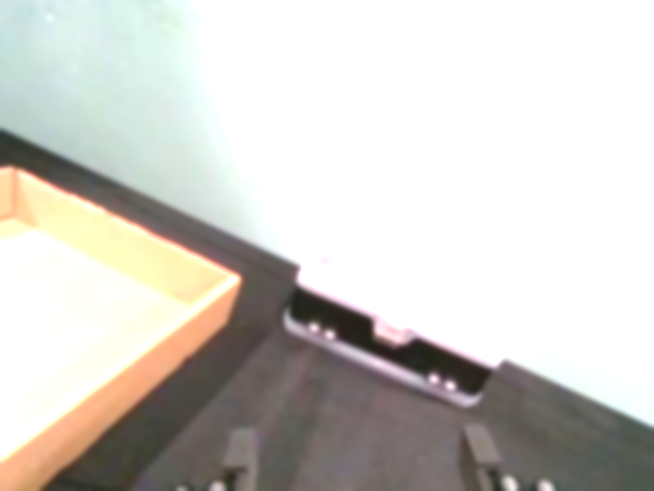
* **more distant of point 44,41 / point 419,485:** point 44,41
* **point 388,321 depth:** 14 in
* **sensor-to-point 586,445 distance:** 15 in
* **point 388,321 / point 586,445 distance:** 7 in
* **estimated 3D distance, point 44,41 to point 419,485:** 34 in
